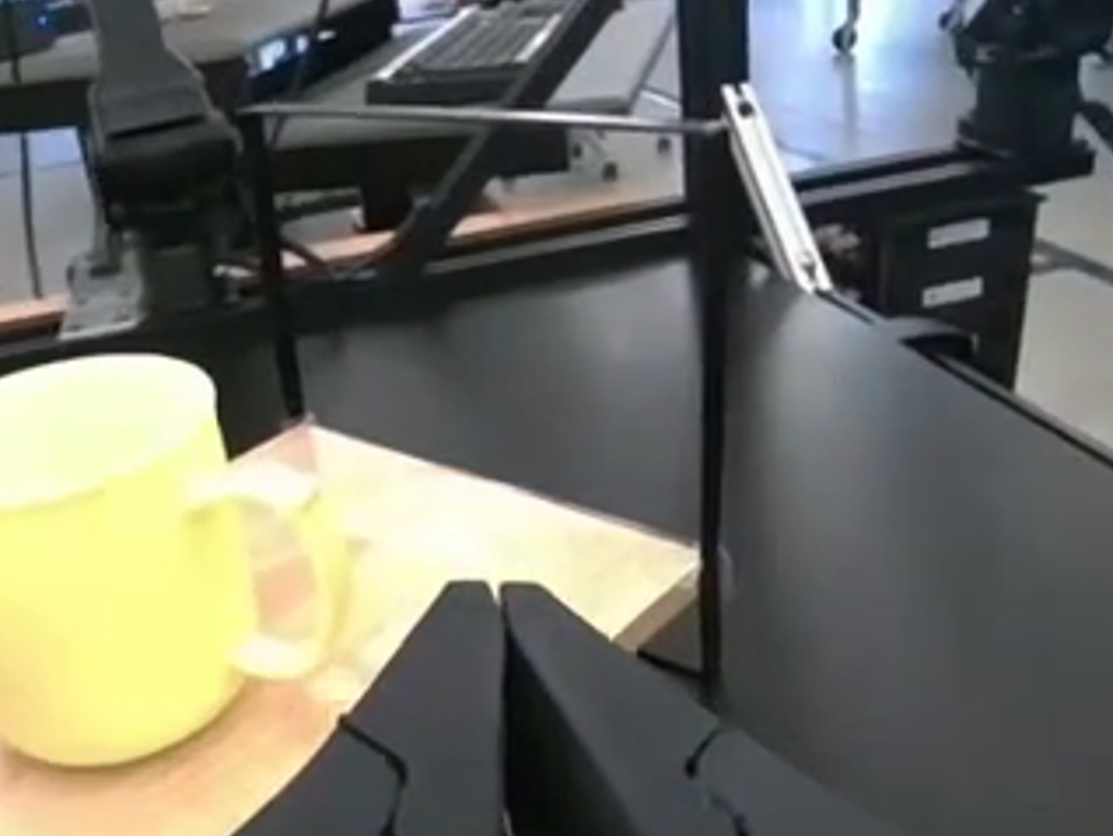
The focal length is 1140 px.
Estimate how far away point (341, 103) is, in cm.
103.1
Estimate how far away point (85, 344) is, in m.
0.720
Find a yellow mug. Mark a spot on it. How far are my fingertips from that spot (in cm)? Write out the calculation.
Where the fingertips would meet: pixel (499, 643), depth ≈ 11.0 cm
Yellow mug: pixel (71, 491), depth ≈ 26.6 cm
Ahead = object depth − fingertip depth = 26.6 − 11.0 = 15.6 cm
Right of the fingertips ≈ -8.6 cm
Down from the fingertips ≈ -0.8 cm
Straight-line distance = √(ahead² + right² + down²) = √(15.6² + (-8.6)² + (-0.8)²) = 17.8 cm
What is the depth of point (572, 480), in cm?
50.2
